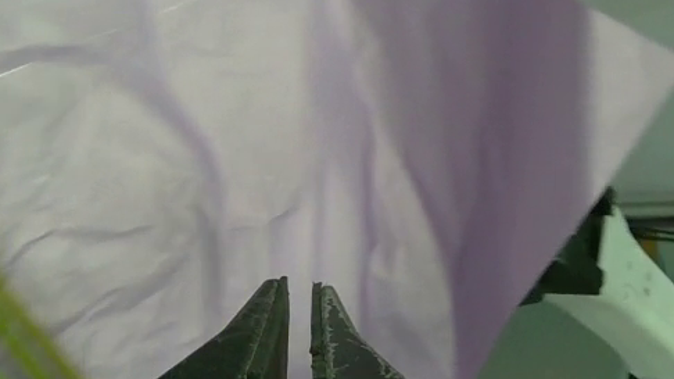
Question: The paper @ x=266, y=81 within 30cm of the fingers' ends?
Answer: Yes.

